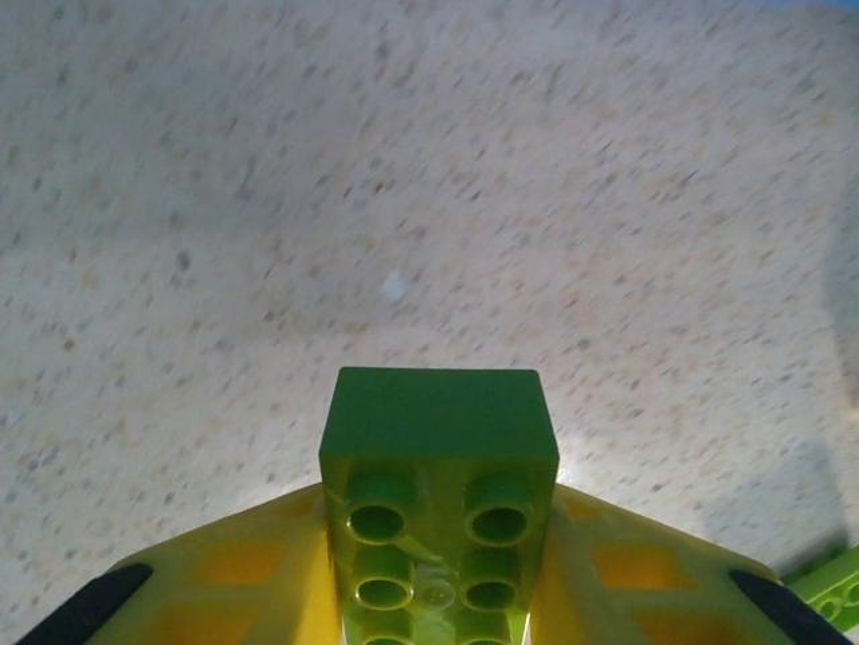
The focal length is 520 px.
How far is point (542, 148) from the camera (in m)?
0.171
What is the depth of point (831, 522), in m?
0.241
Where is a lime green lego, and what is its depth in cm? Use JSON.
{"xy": [439, 457], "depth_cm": 6.8}
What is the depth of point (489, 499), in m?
0.067
